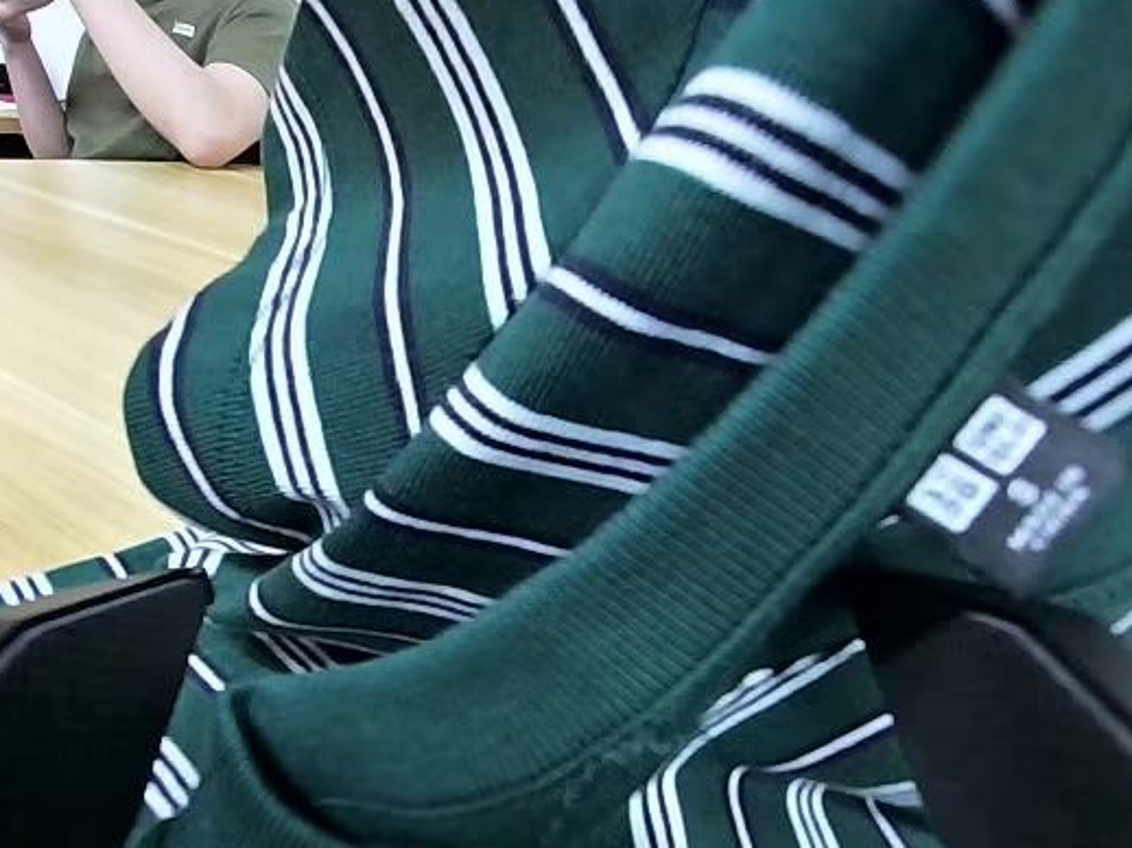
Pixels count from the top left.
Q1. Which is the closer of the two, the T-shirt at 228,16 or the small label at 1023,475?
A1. The small label.

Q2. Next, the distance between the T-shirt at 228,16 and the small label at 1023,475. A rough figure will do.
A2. 109 centimeters.

